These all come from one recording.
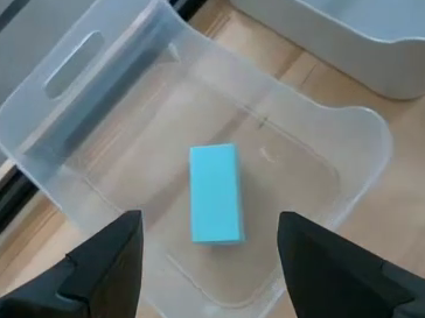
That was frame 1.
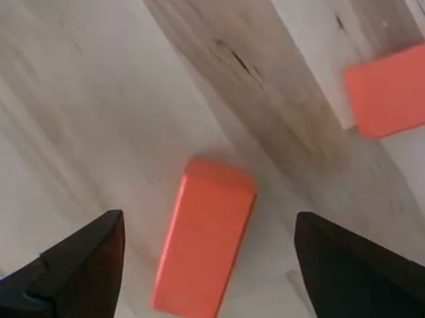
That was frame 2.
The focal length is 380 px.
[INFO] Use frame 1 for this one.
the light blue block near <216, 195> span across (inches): 1.2
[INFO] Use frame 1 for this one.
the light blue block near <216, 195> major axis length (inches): 2.4
